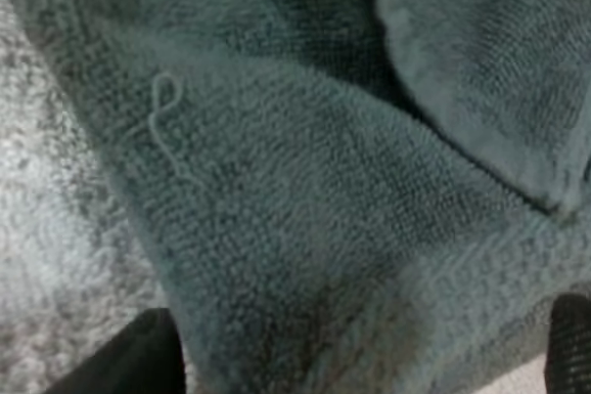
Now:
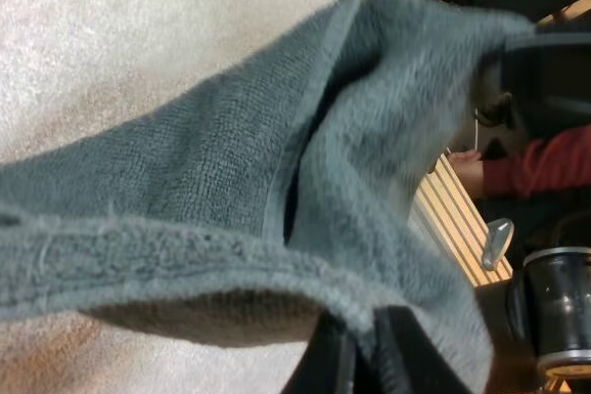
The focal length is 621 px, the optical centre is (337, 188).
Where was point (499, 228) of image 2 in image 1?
out of view
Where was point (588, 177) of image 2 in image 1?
out of view
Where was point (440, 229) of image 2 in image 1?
out of view
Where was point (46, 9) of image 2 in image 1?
out of view
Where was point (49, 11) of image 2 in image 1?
out of view
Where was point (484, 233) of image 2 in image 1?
out of view
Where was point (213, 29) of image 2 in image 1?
out of view
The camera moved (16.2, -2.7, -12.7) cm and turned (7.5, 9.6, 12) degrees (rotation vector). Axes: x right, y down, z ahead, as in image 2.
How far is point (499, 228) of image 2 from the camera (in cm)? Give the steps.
Same point in image 1: out of view, so can't triangulate
Depth by eye ≈ 64.4 cm
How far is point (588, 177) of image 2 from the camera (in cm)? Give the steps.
Same point in image 1: out of view, so can't triangulate
Depth by eye ≈ 105.7 cm
